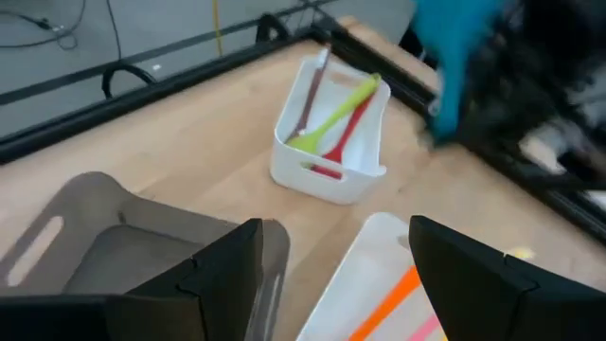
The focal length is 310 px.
- greater camera distance (the spot at pixel (x=330, y=275), the spot at pixel (x=494, y=298)): the spot at pixel (x=330, y=275)
- depth at the spot at pixel (x=67, y=245): 26.3 cm
- the spot at pixel (x=206, y=107) depth value: 45.4 cm
- the spot at pixel (x=385, y=25) distance to camera: 287.0 cm
- lens-to-spot at pixel (x=385, y=63) distance: 62.7 cm
- the spot at pixel (x=509, y=49) camera depth: 22.2 cm
- Distance (the spot at pixel (x=385, y=63), the spot at pixel (x=206, y=107)): 37.8 cm
- line length the spot at pixel (x=509, y=49) to the spot at pixel (x=67, y=245): 39.0 cm
